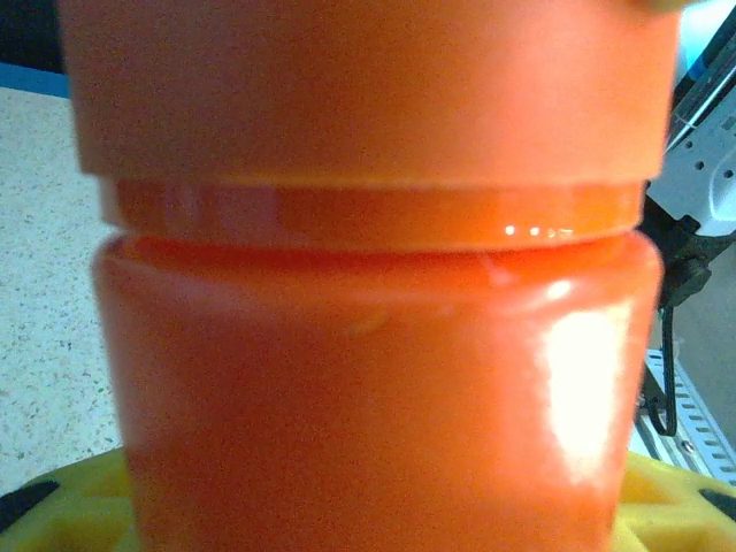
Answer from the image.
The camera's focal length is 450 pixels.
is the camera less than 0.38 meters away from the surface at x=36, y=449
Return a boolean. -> true
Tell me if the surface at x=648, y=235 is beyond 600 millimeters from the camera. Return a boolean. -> false
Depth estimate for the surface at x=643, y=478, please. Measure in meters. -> About 0.065 meters.
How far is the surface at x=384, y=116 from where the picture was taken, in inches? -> Maybe 1.6 inches.
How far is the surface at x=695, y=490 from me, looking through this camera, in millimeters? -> Depth: 62 millimeters.
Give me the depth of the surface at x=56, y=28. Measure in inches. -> 19.3 inches, roughly.
